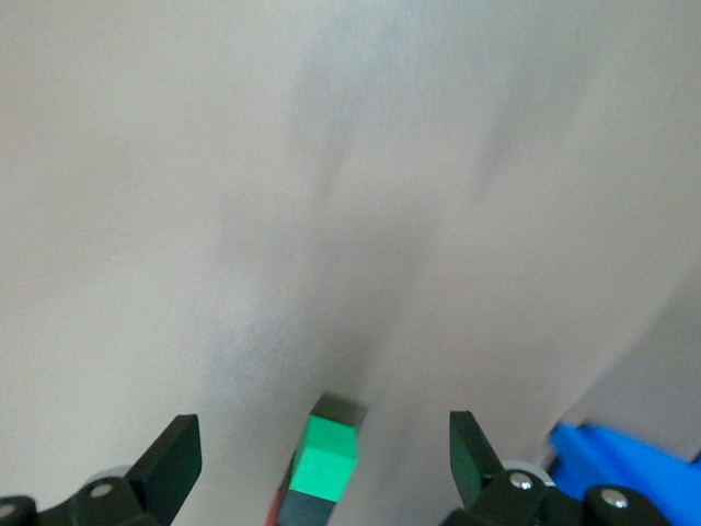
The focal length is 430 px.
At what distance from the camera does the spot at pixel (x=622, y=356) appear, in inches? 11.9 inches
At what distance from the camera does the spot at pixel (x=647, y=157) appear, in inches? 10.4 inches
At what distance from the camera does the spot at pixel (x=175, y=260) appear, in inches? 10.8 inches
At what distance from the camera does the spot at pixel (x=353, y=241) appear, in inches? 10.8 inches
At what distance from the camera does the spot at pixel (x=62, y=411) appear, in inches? 11.8 inches
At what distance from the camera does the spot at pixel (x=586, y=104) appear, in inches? 10.0 inches
